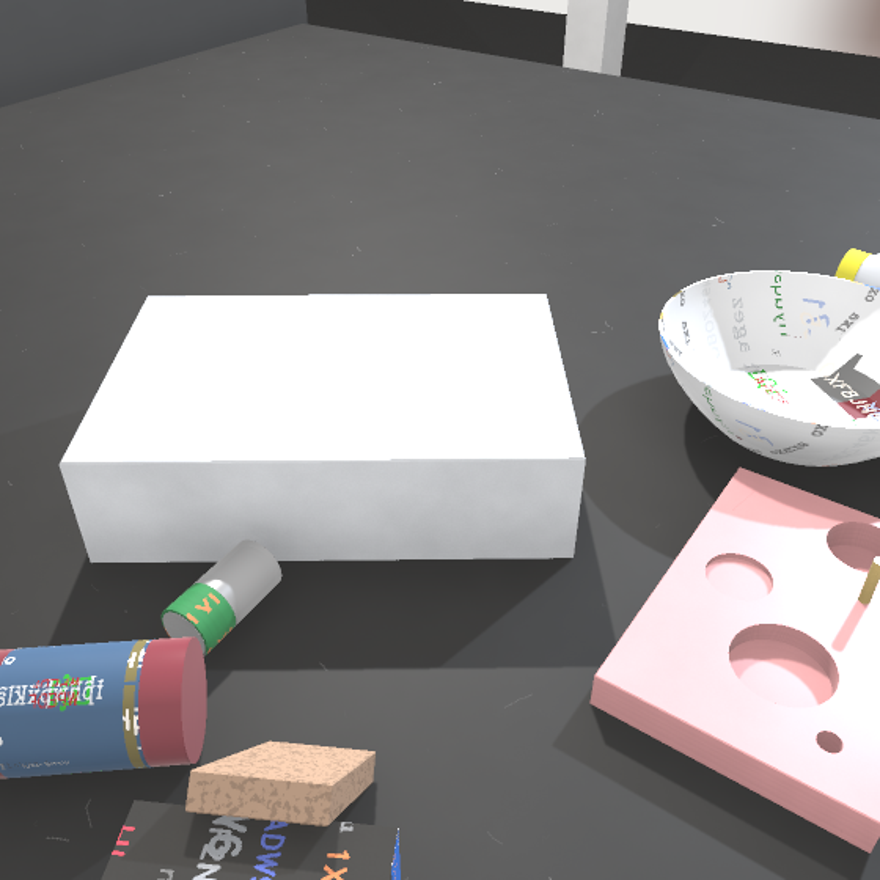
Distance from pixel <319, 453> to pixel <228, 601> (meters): 0.075 metres
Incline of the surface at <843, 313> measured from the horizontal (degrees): 58 deg
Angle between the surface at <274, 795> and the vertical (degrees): 50 deg
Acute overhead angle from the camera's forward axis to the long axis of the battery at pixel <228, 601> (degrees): 30 deg
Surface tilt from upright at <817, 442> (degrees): 28 deg
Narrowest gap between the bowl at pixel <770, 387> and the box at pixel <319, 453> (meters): 0.061 metres
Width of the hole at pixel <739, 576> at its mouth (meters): 0.030 metres
